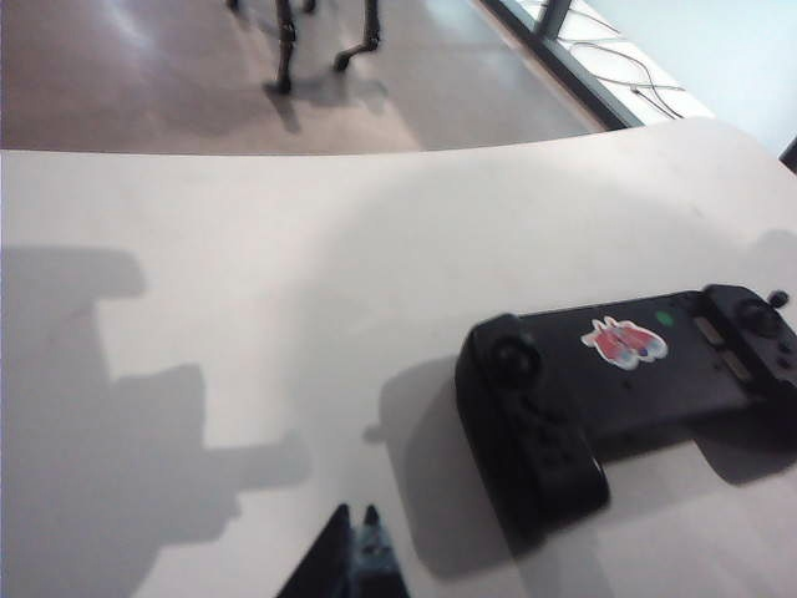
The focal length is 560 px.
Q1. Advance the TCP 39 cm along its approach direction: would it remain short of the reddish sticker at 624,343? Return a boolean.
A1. false

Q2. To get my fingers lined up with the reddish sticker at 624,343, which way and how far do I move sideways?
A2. 13.0 cm to the right

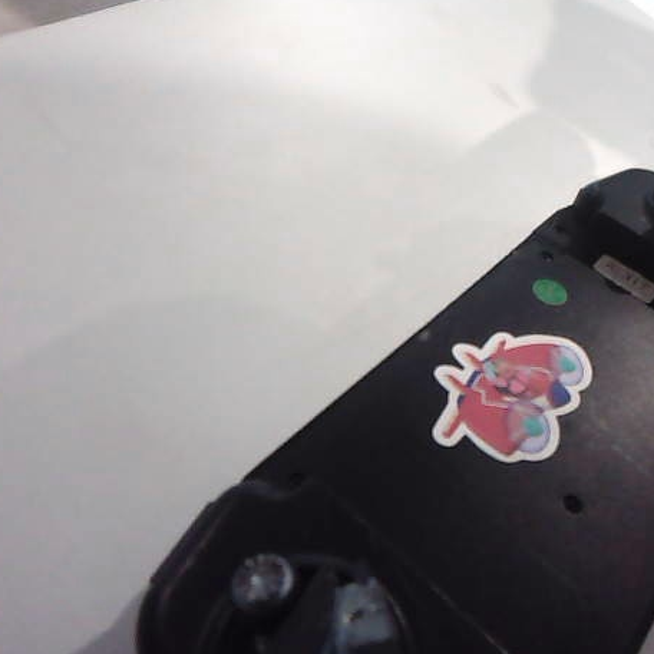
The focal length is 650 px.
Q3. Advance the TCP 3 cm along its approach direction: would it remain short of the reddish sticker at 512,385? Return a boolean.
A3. true

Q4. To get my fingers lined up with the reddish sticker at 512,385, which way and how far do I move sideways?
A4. 3.5 cm to the right

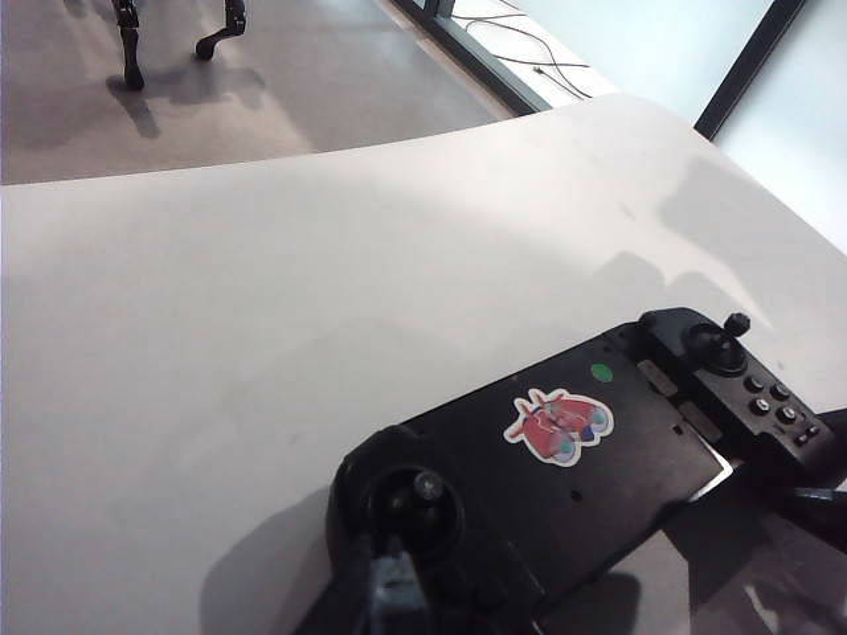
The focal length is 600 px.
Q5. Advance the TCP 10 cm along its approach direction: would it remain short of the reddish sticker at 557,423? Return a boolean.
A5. true

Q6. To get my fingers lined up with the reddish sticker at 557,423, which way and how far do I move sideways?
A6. 5.8 cm to the right

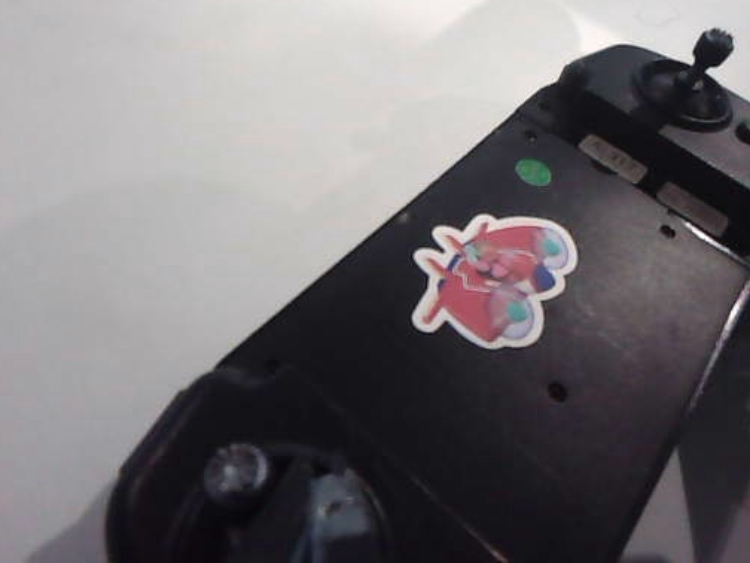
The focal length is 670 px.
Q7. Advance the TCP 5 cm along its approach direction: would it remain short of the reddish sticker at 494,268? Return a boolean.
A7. true

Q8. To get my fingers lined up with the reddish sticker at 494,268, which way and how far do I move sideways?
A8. 3.5 cm to the right

